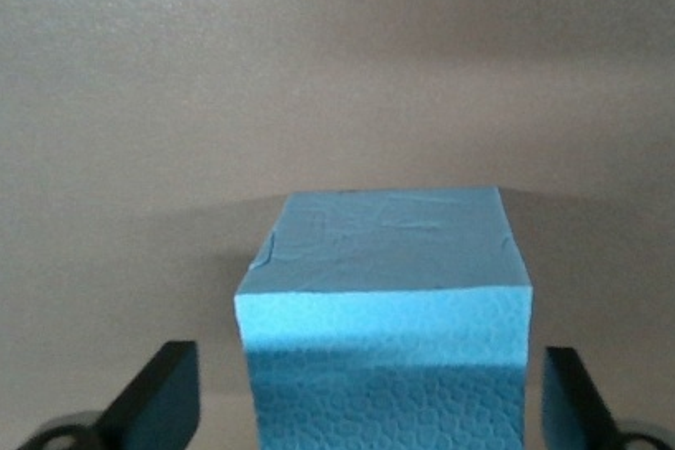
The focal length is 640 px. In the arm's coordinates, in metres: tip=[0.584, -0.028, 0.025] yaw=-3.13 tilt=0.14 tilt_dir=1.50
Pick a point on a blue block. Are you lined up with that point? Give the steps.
Blue block: pixel (382, 304)
Where the gripper would land: (370, 388)
Offset right in the image: about 0.006 m
Offset up in the image: about 0.041 m
Image right, in the arm's axes = (cos(yaw), sin(yaw)) = (cos(-3.13), sin(-3.13)) = (-1.000, -0.012)
Image up, in the arm's axes = (-sin(yaw), cos(yaw)) = (0.012, -1.000)
Move = offset right * image right + offset up * image up = 0.006 * (-1.000, -0.012) + 0.041 * (0.012, -1.000) = (-0.006, -0.041) m
New position = tip + move = (0.584, -0.028) + (-0.006, -0.041) = (0.578, -0.069) m
Distance to move = sqrt((-0.006)^2 + (-0.041)^2) = 0.041 m
Lined up (within 0.02 m)? 0.041 >= 0.02, so no
